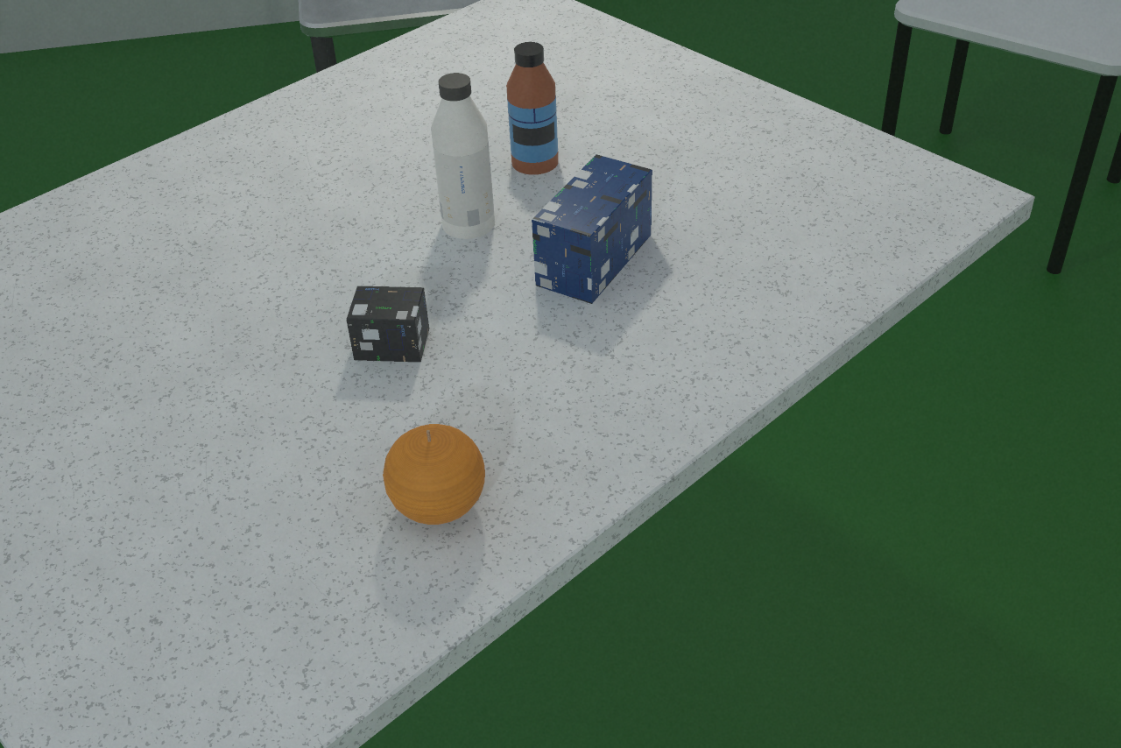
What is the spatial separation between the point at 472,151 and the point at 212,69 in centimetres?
225.7

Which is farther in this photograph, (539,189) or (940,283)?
(539,189)

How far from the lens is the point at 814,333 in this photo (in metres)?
1.129

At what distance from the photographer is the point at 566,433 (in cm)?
104.4

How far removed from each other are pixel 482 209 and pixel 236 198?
28.0 centimetres

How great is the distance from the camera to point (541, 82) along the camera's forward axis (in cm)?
127.6

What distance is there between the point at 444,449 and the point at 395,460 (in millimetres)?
38

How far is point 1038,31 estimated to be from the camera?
225.7cm

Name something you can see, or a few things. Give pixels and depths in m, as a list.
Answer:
- box (592, 228): 1.128 m

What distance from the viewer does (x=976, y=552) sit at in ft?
6.430

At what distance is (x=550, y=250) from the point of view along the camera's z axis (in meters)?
1.155

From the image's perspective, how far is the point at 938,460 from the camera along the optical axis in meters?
2.110

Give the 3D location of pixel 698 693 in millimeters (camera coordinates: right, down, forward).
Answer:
(196, 455, 1787)

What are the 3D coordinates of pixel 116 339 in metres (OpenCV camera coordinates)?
(-0.410, -0.032, 1.156)

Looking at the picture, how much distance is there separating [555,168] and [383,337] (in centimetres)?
34.4

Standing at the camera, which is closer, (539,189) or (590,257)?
(590,257)

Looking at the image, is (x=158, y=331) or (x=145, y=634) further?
(x=158, y=331)

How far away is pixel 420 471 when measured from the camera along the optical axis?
0.928 metres
